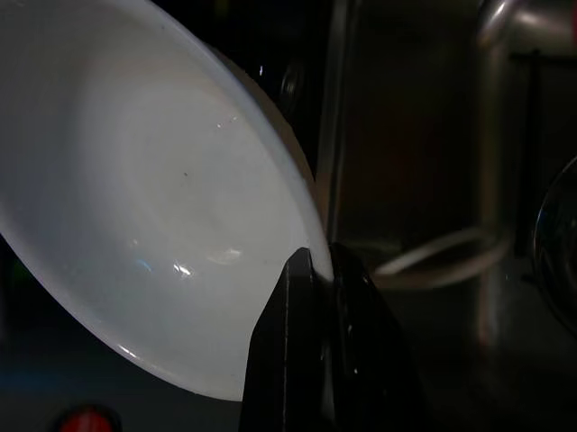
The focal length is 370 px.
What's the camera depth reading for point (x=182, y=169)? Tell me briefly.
Its depth is about 138 mm.
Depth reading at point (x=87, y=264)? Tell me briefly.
It's 157 mm away.
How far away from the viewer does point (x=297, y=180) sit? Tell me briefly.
Roughly 75 mm from the viewpoint.
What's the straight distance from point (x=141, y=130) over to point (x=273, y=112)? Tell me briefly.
About 78 mm, straight-line.
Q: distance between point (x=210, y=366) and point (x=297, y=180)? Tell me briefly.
Around 101 mm.
